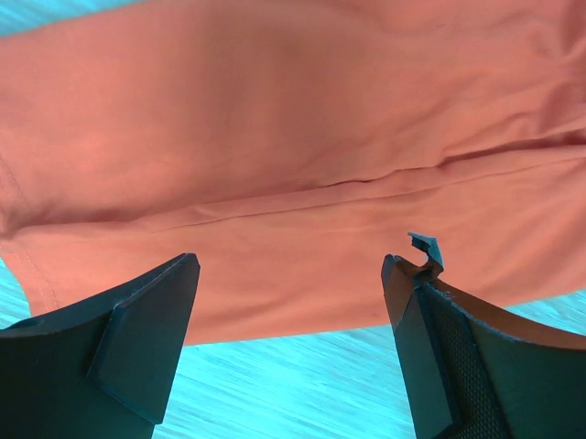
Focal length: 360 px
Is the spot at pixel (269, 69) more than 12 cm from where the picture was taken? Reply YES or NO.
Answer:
YES
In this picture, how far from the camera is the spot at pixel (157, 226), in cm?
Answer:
around 22.3 cm
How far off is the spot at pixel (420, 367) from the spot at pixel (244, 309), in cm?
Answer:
around 15.7 cm
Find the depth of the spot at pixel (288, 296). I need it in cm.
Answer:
around 24.1 cm
